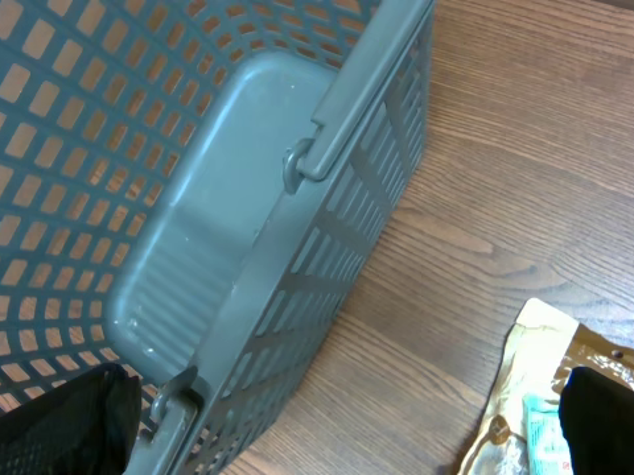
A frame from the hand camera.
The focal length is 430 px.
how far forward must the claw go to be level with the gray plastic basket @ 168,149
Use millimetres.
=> 363 millimetres.
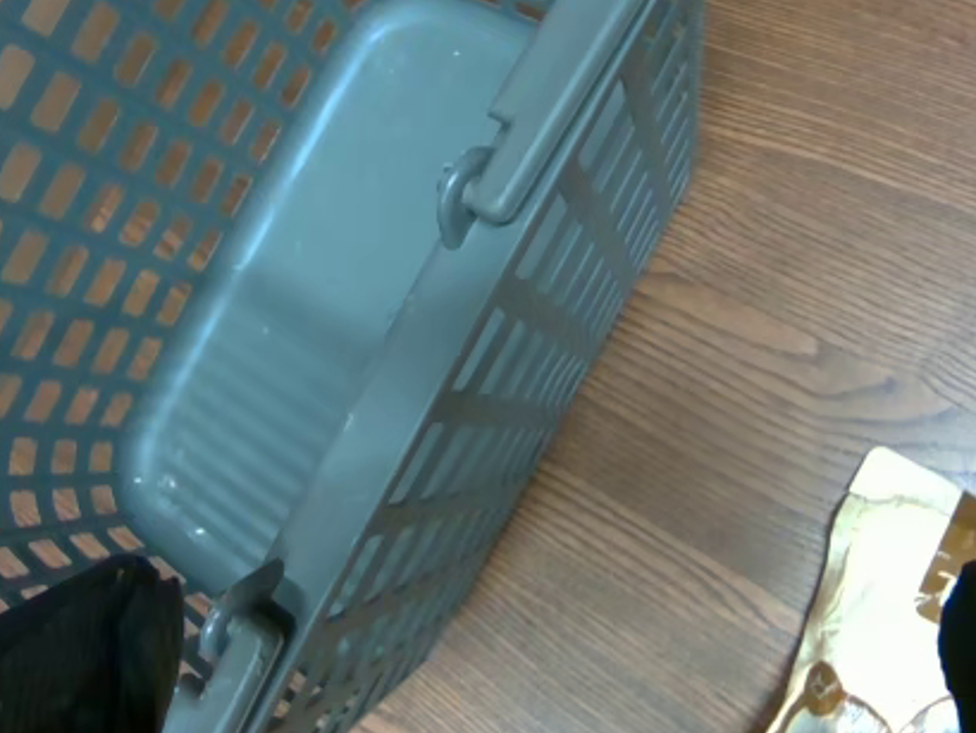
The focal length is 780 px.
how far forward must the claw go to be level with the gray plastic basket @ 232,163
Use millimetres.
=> 364 millimetres.
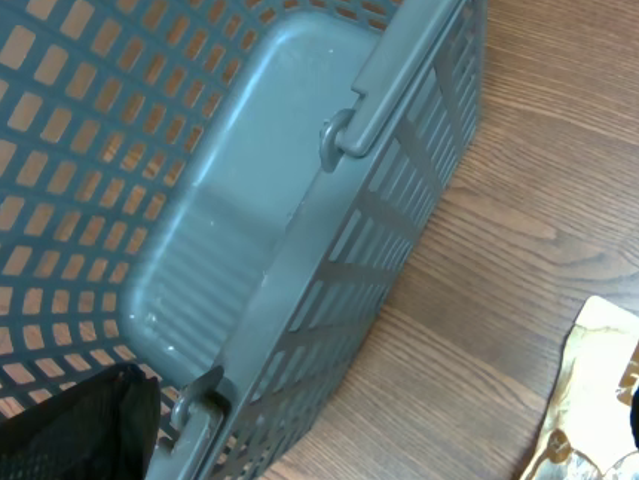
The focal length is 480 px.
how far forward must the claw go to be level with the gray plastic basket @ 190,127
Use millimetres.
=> 365 millimetres.
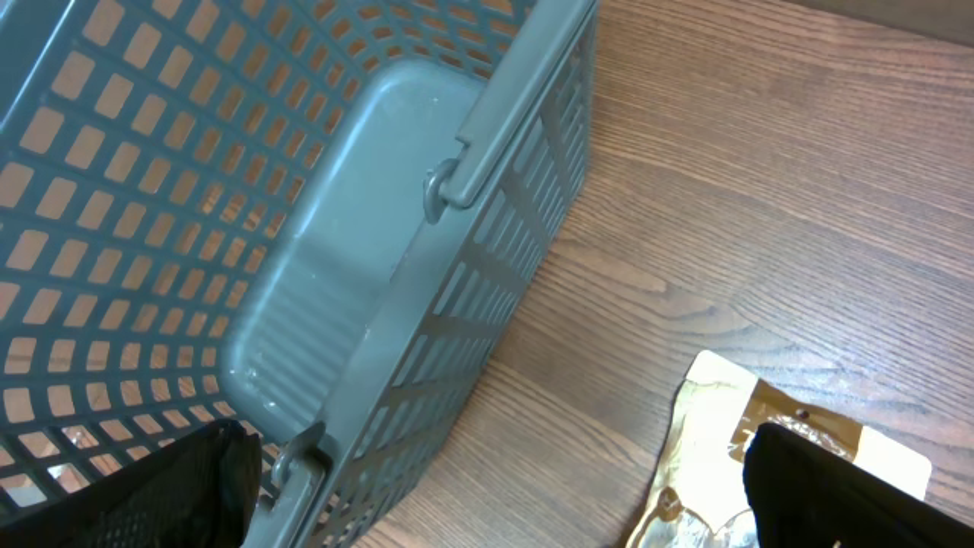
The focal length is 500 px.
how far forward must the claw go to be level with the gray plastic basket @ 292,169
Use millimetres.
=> 364 millimetres.
